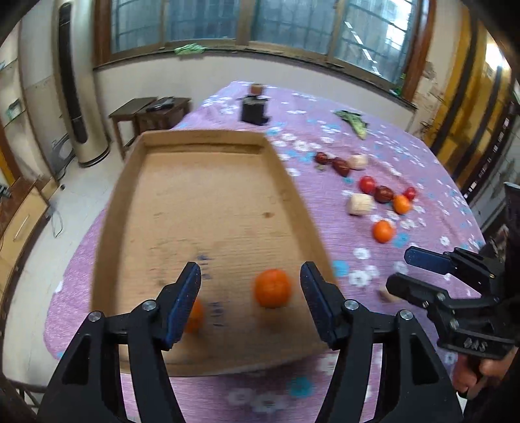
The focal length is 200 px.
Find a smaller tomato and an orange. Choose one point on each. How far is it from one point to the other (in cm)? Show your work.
Smaller tomato: pixel (367, 182), depth ~ 29.3 cm
Orange: pixel (271, 284), depth ~ 15.6 cm
Offset across the image ~ 20.9 cm
Depth offset = 29.3 - 15.6 = 13.7 cm
Distance = sqrt(offset across the image**2 + depth offset**2) = sqrt(20.9**2 + 13.7**2) = 25.0 cm
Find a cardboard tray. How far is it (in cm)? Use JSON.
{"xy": [214, 198], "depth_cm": 24.3}
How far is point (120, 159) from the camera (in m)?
1.475
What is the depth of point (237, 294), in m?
0.171
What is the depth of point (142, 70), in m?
1.118
